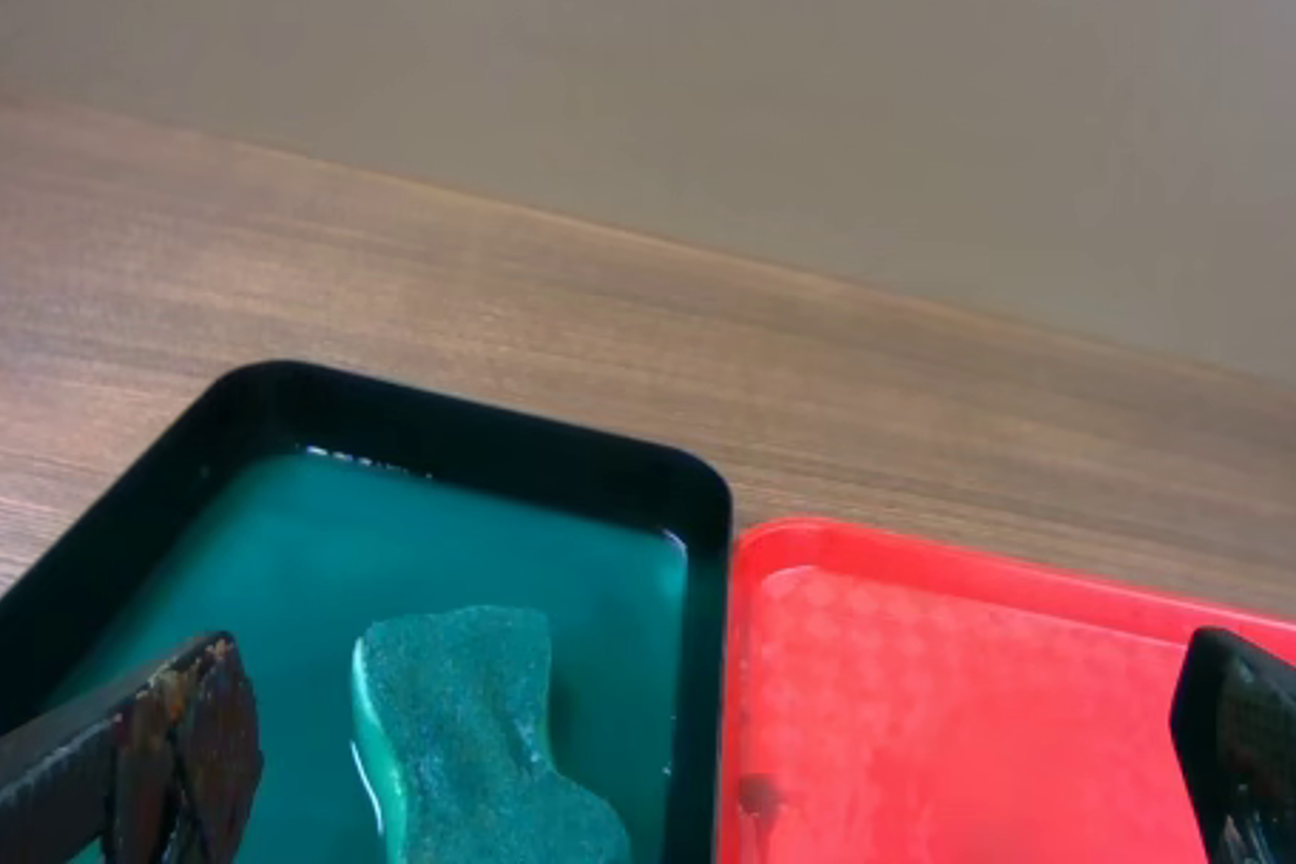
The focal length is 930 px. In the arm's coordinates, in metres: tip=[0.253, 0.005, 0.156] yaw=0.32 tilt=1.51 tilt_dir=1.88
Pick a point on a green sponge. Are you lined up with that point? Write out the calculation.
Green sponge: at (473, 794)
Where the gripper would land if it went straight down: below the picture
Error right in the picture ≈ -0.026 m
Error up in the picture ≈ 0.076 m
Picture right, in the arm's axes = (cos(yaw), sin(yaw)) = (cos(0.32), sin(0.32)) = (0.949, 0.315)
Picture up, in the arm's axes = (-sin(yaw), cos(yaw)) = (-0.315, 0.949)
Move = error right · picture right + error up · picture up = -0.026 · (0.949, 0.315) + 0.076 · (-0.315, 0.949) = (-0.049, 0.064) m
Goal = tip + move = (0.253, 0.005) + (-0.049, 0.064) = (0.204, 0.069) m
Distance to move = √((-0.049)² + 0.064²) = 0.081 m
Lined up (within 0.02 m)? 0.081 ≥ 0.02, so no
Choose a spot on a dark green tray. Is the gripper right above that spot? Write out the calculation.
Dark green tray: at (348, 498)
Where the gripper would land if it went straight down: below the picture
Error right in the picture ≈ -0.098 m
Error up in the picture ≈ 0.197 m
Picture right, in the arm's axes = (cos(yaw), sin(yaw)) = (cos(0.32), sin(0.32)) = (0.949, 0.315)
Picture up, in the arm's axes = (-sin(yaw), cos(yaw)) = (-0.315, 0.949)
Move = error right · picture right + error up · picture up = -0.098 · (0.949, 0.315) + 0.197 · (-0.315, 0.949) = (-0.155, 0.156) m
Goal = tip + move = (0.253, 0.005) + (-0.155, 0.156) = (0.098, 0.161) m
Distance to move = √((-0.155)² + 0.156²) = 0.220 m
Lined up (within 0.02 m)? 0.220 ≥ 0.02, so no
